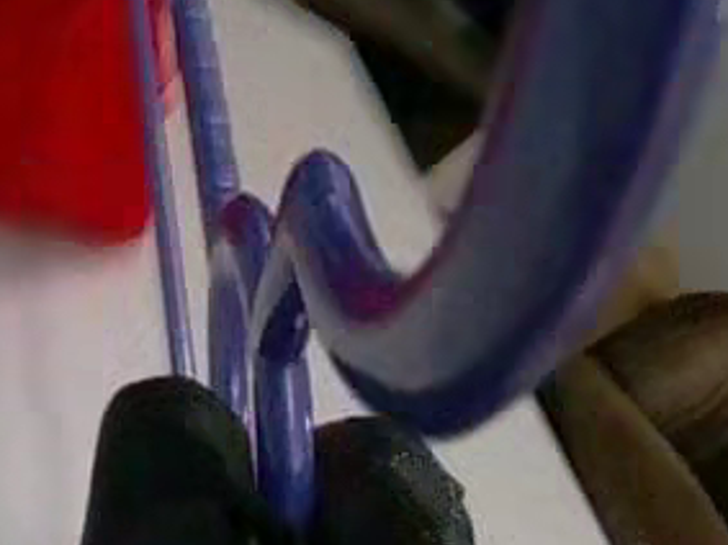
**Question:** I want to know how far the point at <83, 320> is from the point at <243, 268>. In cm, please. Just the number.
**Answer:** 23.3

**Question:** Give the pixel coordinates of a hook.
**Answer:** <595, 91>

